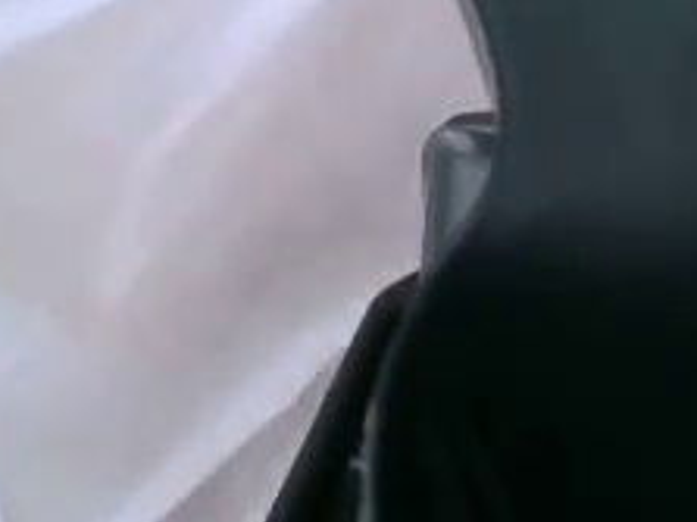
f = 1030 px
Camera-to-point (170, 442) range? 20.0 centimeters
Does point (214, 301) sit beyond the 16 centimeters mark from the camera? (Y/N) Y
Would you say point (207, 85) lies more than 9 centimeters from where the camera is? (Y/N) Y
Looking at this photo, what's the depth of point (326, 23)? 19.4 centimeters
